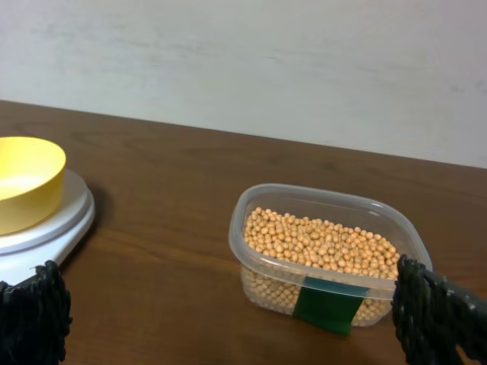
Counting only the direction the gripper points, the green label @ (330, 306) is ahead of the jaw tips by 4.9 in.
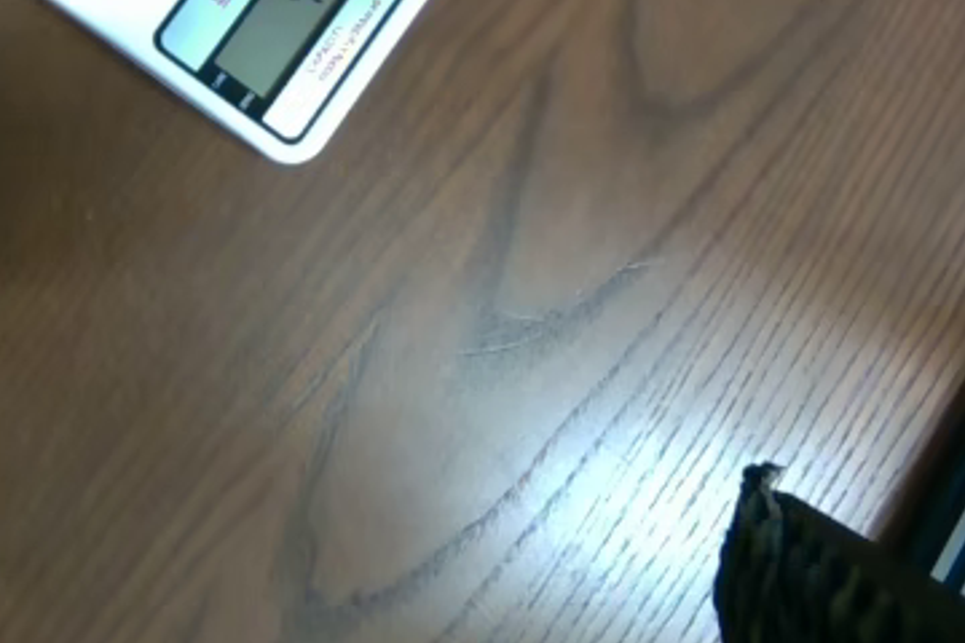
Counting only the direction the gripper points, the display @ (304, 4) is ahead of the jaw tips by 8.2 in.
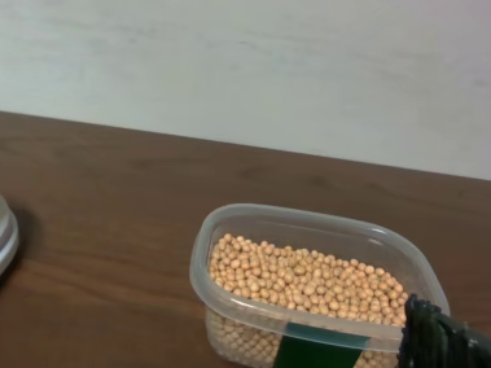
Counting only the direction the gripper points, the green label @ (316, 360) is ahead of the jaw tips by 4.9 in.
